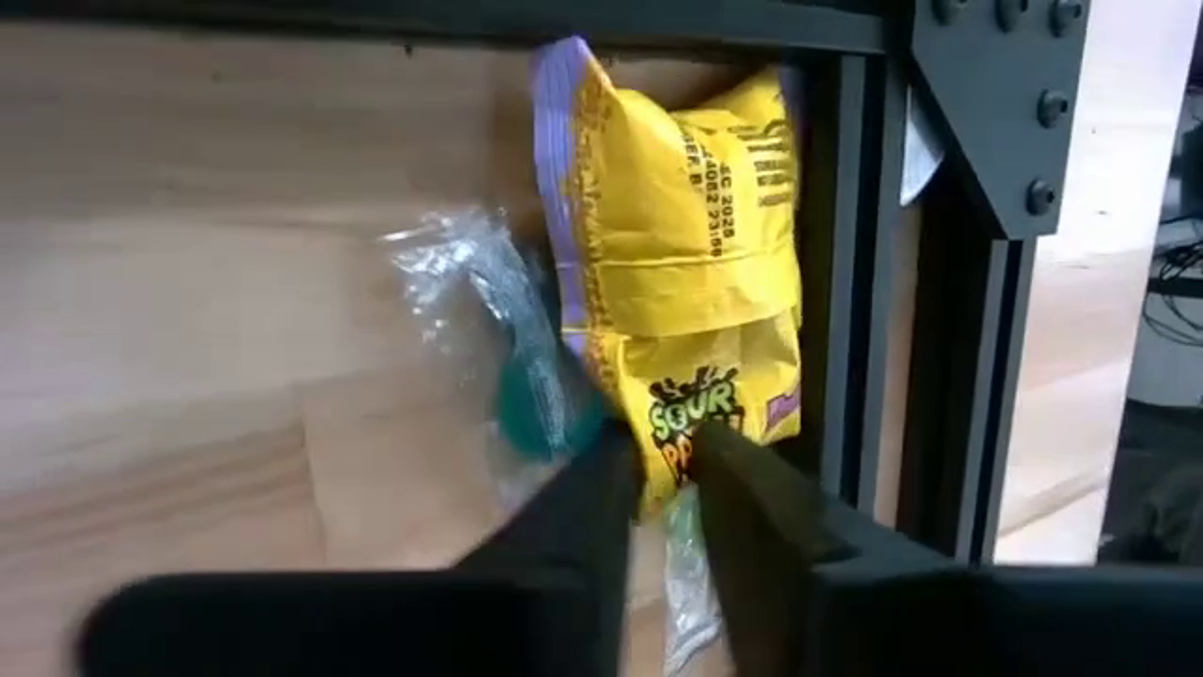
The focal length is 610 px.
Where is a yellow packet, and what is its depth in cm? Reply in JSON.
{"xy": [687, 283], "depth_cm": 9.8}
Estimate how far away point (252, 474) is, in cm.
10.1
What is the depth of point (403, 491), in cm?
11.3
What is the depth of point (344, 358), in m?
0.104
